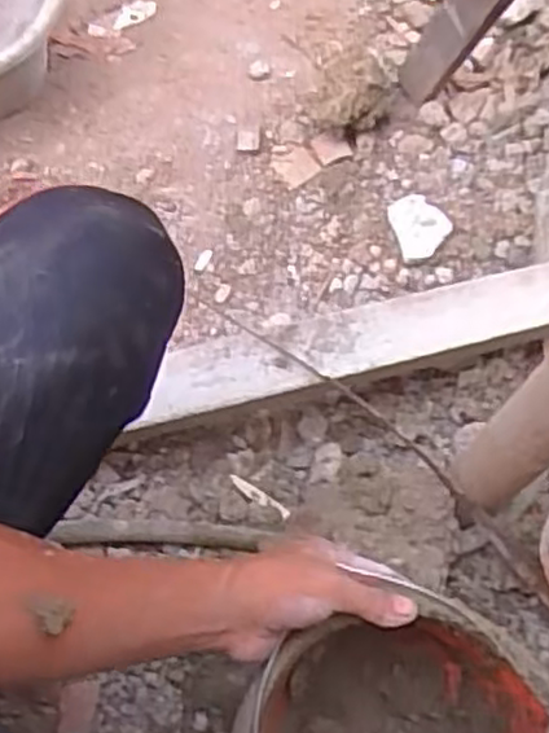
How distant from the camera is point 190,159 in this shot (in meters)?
1.041

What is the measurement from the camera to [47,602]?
0.457 m

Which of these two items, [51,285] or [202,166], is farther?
[202,166]

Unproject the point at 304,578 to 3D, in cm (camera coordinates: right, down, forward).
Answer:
(1.9, 13.4, 56.7)

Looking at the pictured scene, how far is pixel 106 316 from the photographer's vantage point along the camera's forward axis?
459 mm

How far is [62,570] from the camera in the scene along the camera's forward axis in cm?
47.8

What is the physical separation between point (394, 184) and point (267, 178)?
15.5cm

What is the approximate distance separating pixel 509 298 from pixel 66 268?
526mm

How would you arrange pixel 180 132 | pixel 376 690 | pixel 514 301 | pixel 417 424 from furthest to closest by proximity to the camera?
pixel 180 132
pixel 417 424
pixel 514 301
pixel 376 690

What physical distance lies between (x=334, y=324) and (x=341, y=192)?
0.862ft

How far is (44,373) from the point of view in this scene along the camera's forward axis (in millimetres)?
455

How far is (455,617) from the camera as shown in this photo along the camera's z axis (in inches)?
23.38

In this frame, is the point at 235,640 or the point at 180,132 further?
the point at 180,132

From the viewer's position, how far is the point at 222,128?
106.0 centimetres

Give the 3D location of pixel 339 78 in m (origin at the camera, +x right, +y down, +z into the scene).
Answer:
(0.079, -0.347, 1.006)

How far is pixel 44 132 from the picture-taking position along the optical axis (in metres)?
1.051

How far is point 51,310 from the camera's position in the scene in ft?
1.479

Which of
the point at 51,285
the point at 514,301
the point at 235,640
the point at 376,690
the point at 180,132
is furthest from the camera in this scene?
the point at 180,132

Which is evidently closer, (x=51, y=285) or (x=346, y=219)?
(x=51, y=285)

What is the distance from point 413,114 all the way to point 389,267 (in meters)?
0.215

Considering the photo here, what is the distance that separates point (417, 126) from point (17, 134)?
503 mm

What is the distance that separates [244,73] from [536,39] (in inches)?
15.29

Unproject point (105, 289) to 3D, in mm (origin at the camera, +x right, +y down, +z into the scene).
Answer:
(-91, -42, 456)
